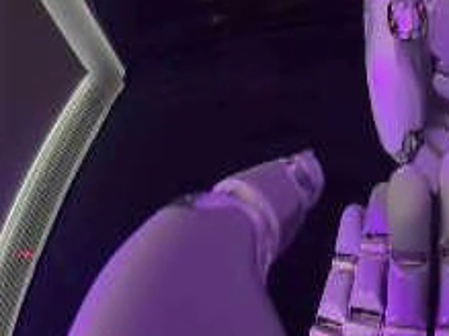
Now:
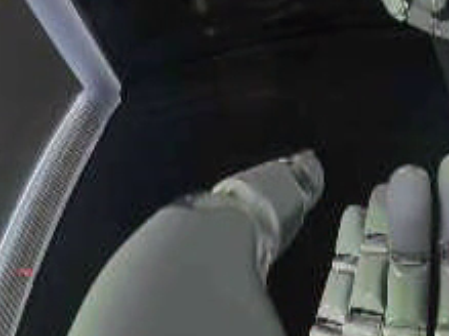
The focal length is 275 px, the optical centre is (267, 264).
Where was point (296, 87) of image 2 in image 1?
[299, 76]
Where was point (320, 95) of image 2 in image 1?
[323, 85]
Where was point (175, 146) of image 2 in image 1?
[178, 132]
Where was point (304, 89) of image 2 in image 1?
[307, 79]
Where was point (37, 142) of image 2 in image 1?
[41, 125]
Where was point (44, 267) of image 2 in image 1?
[46, 249]
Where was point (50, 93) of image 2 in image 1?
[54, 76]
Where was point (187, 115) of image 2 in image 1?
[190, 101]
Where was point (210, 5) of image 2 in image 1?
out of view
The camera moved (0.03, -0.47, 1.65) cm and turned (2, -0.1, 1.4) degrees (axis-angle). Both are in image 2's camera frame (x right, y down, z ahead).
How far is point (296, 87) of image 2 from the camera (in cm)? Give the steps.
In image 1: (299, 76)
Lens distortion: too large to triangulate
Depth ≈ 90.4 cm
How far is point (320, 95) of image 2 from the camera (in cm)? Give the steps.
In image 1: (323, 85)
Lens distortion: too large to triangulate
Depth ≈ 84.3 cm
